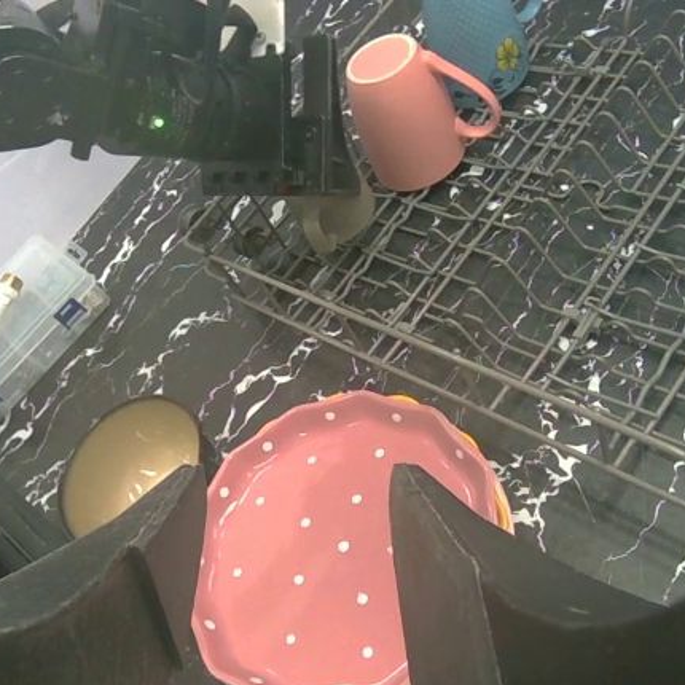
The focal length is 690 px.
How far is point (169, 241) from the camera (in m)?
0.72
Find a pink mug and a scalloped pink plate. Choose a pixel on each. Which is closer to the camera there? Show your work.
Pink mug: pixel (410, 128), depth: about 54.2 cm
Scalloped pink plate: pixel (297, 625), depth: about 39.2 cm
Compare the depths: 39.2 < 54.2
Closer: scalloped pink plate
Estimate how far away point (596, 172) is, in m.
0.54
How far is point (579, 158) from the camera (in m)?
0.55
